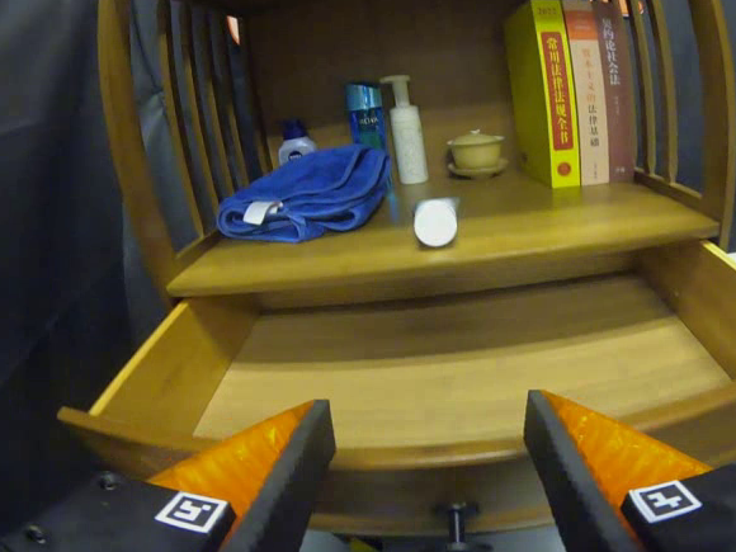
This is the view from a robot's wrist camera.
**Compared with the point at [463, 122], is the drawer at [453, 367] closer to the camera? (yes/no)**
yes

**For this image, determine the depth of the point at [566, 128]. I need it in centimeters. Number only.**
41.9

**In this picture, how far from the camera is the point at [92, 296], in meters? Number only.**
0.825

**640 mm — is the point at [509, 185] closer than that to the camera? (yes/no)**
yes

